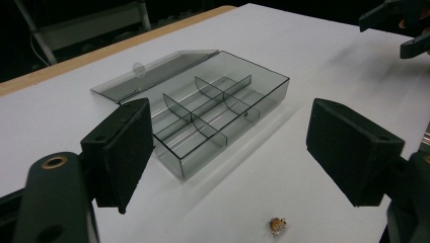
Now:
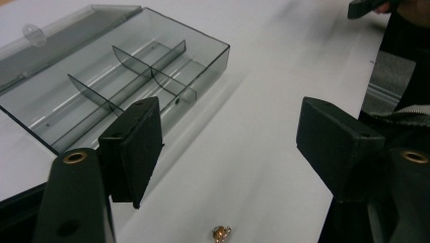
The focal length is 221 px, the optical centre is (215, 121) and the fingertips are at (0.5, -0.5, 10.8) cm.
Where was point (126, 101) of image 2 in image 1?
[202, 116]
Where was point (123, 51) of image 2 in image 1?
[203, 80]
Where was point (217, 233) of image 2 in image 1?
[274, 224]
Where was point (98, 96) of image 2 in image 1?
[184, 110]
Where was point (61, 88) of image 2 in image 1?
[156, 103]
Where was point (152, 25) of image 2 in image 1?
[225, 64]
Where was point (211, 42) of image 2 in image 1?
[273, 75]
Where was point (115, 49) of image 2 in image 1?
[196, 79]
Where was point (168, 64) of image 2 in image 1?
[236, 93]
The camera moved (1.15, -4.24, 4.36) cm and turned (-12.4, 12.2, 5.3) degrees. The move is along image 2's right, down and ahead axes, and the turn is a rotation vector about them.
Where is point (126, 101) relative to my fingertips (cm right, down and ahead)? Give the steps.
Same point in image 1: (202, 116)
Lens distortion: small
Without the rotation = (202, 116) rotated by (12.4, -12.2, -5.3) degrees = (149, 70)
Parallax in y = 70 - 101 = -31 px
Pixels from centre = 70 - 121 = -51 px
Depth = (focal length * move down - pixels from centre * move ahead) / parallax = (221 * (-4.24) - (-51) * 4.36) / (-31) = (-937.04 - (-222.36)) / (-31) = -714.68 / (-31) = 23.1 cm
Right of the camera = (x - centre x) * depth / focal length = (126 - 215) * 23.1 / 221 = -9.3 cm
Down from the camera = (y - centre y) * depth / focal length = (101 - 121) * 23.1 / 221 = -2.1 cm
From the fingertips = (right, down, depth) - fingertips = (-9.3, -2.1, 23.1) - (0.5, -0.5, 10.8) = (-9.8, -1.6, 12.3) cm
Would closing now pinch that exact spot? no
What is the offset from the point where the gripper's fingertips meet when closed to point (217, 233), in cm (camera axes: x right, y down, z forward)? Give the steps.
Same point in image 1: (274, 224)
Lens distortion: small
Without the rotation = (274, 224) rotated by (12.4, -12.2, -5.3) degrees = (229, 165)
Parallax in y = 165 - 233 = -68 px
Pixels from centre = 165 - 121 = 44 px
Depth = (focal length * move down - pixels from centre * move ahead) / parallax = (221 * (-4.24) - 44 * 4.36) / (-68) = (-937.04 - 191.84) / (-68) = -1128.88 / (-68) = 16.6 cm
Right of the camera = (x - centre x) * depth / focal length = (217 - 215) * 16.6 / 221 = 0.2 cm
Down from the camera = (y - centre y) * depth / focal length = (233 - 121) * 16.6 / 221 = 8.4 cm
From the fingertips = (right, down, depth) - fingertips = (0.2, 8.4, 16.6) - (0.5, -0.5, 10.8) = (-0.3, 8.9, 5.8) cm
Would closing now pinch that exact spot? no
